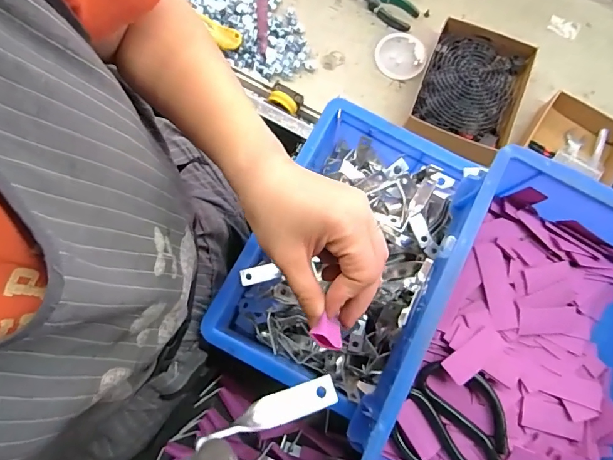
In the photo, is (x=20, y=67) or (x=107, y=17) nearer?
(x=20, y=67)

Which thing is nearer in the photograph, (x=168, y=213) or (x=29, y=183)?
(x=29, y=183)

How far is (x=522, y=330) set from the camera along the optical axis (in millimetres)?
366

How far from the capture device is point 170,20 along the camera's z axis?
0.30m

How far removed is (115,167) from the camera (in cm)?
23.1

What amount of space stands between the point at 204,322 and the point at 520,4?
805 mm

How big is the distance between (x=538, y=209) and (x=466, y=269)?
9.5cm

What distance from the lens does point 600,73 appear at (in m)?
0.73

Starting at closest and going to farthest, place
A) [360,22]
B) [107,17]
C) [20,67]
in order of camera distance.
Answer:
1. [20,67]
2. [107,17]
3. [360,22]

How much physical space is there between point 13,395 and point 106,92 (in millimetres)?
168

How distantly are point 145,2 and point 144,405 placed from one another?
0.36m

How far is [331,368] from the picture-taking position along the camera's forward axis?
456 millimetres

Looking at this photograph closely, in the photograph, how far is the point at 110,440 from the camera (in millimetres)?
402

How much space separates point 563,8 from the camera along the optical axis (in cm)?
75.8

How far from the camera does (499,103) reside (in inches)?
26.46

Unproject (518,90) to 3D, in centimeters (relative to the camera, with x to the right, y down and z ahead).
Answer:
(35.3, -23.2, 67.7)

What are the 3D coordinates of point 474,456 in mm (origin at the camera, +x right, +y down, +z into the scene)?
(141, 190, 342)

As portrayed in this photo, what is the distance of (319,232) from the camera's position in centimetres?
24.2

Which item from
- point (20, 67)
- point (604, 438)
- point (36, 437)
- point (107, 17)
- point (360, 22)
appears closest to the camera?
point (20, 67)

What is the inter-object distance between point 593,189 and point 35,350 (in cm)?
41.1

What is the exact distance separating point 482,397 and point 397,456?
0.09 meters

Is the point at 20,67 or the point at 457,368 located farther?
the point at 457,368

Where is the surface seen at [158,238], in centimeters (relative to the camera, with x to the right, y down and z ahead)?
(-10.0, 0.6, 27.7)
